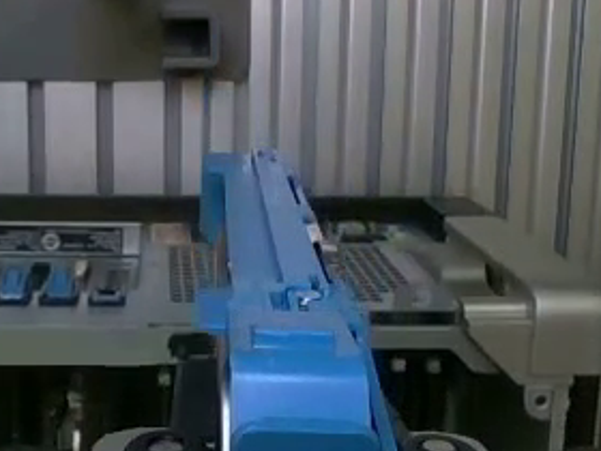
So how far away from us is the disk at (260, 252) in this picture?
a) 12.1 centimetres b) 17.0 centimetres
b
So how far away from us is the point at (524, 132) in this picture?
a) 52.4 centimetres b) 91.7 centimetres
a
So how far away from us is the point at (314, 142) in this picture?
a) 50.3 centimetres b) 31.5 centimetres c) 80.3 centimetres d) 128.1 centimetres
a
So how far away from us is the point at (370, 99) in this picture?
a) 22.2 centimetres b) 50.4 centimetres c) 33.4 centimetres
b
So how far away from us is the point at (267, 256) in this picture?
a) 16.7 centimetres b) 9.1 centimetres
a
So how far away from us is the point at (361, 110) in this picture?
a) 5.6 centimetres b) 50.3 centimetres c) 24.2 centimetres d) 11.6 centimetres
b
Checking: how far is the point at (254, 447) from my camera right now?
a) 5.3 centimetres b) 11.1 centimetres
b
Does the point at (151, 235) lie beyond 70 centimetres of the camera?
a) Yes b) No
b
